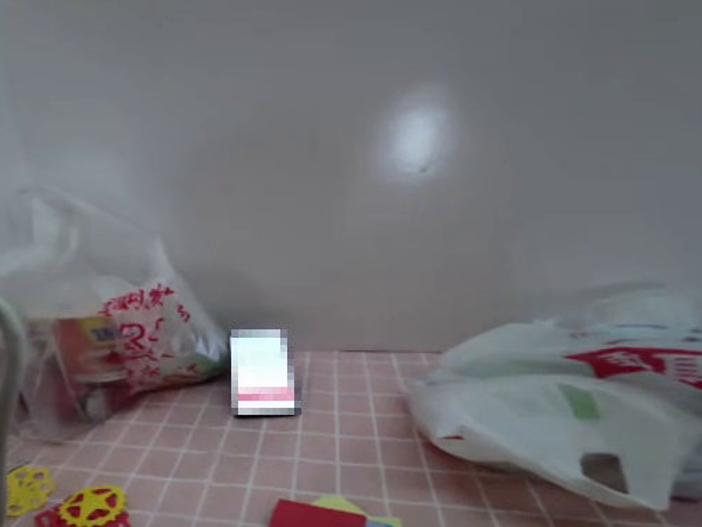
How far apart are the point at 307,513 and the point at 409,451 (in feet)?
0.480

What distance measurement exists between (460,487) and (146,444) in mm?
309

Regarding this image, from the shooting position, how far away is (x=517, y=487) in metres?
0.393

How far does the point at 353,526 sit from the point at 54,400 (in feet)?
1.154

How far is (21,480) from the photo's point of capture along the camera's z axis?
1.021 ft

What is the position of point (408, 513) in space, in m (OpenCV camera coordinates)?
(0.055, 0.269, 0.341)

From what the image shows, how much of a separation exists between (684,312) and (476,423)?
0.373 meters

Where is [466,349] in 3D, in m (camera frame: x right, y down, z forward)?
(0.129, 0.133, 0.556)

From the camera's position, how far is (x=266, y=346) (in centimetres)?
56.0

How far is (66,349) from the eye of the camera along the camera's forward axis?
1.327 feet

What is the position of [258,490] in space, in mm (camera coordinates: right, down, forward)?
(-72, 266, 343)

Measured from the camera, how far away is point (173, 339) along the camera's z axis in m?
0.444

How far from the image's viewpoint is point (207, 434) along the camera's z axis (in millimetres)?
422

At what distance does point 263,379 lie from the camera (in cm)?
52.3

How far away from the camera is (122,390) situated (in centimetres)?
43.8

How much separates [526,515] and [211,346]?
0.367 m

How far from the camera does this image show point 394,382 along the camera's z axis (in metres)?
0.572
